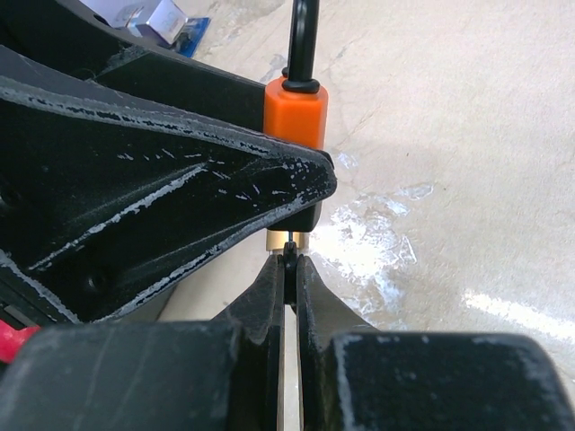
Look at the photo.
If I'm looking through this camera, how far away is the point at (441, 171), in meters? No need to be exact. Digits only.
0.30
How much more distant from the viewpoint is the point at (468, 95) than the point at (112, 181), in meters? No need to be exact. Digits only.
0.22
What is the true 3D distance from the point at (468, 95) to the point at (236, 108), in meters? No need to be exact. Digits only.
0.25
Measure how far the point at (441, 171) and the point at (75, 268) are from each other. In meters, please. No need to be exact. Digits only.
0.28
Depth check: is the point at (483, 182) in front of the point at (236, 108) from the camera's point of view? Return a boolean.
false
